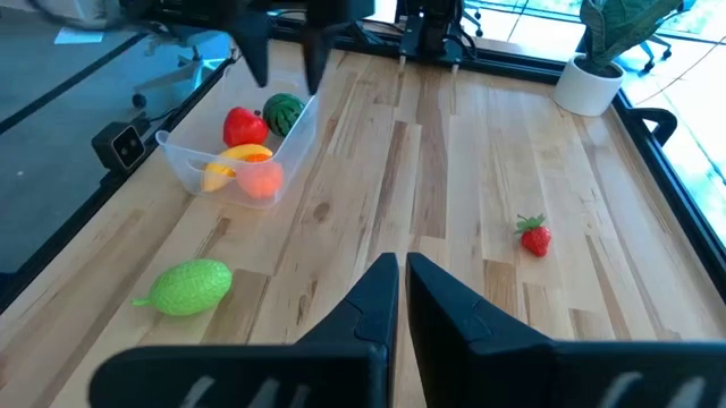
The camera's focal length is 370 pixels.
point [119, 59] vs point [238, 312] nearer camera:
point [238, 312]
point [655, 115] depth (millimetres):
633
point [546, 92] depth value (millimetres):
715
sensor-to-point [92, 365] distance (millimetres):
310
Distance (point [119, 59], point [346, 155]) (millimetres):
2203
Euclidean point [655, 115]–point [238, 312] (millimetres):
731
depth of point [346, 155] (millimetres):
527
